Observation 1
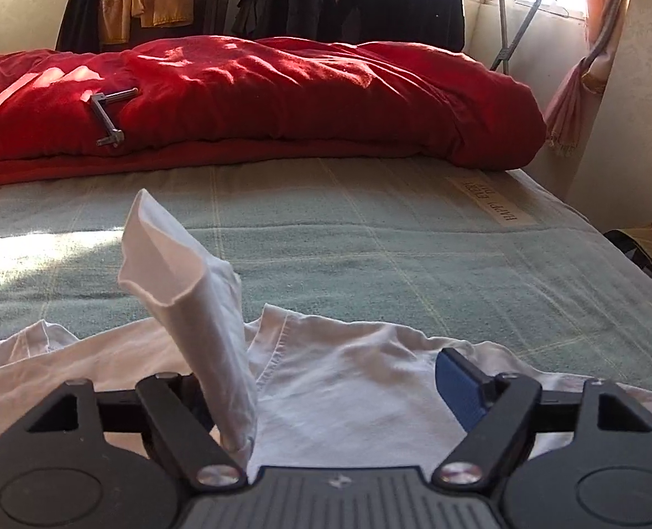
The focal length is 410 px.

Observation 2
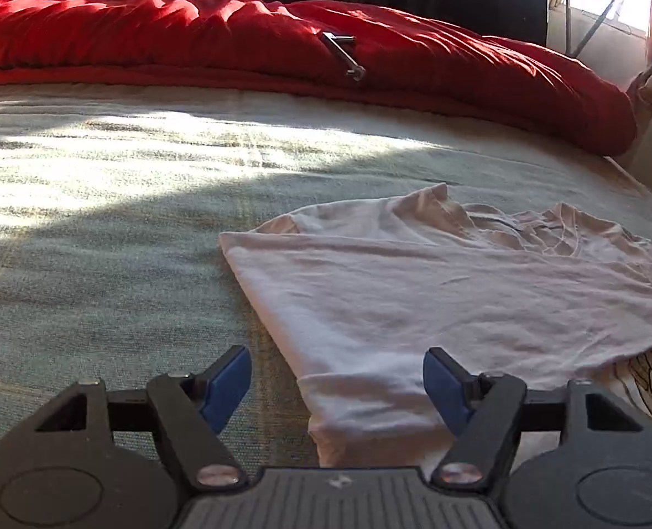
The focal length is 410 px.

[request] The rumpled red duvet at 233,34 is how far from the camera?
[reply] Roughly 0.525 m
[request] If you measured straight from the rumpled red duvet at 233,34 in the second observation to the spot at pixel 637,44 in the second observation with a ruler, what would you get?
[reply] Roughly 2.114 m
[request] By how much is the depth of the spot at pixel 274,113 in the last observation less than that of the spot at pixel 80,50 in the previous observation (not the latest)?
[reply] 0.710 m
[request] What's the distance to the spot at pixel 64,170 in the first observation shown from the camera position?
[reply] Roughly 0.454 m
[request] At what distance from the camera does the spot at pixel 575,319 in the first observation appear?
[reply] Roughly 0.366 m
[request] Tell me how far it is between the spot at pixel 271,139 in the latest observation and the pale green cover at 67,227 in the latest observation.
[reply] Roughly 0.234 m
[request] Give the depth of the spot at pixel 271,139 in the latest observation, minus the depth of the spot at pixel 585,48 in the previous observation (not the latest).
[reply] -1.003 m
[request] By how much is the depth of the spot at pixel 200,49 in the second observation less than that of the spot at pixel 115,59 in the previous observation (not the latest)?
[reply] 0.166 m
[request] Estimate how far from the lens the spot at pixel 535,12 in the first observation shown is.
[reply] Roughly 1.628 m
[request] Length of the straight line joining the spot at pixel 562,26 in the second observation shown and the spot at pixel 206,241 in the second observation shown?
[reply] Roughly 2.725 m
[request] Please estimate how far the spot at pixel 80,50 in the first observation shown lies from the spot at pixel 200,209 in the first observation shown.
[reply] Roughly 1.312 m
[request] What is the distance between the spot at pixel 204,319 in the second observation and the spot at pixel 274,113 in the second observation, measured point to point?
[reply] Roughly 0.349 m
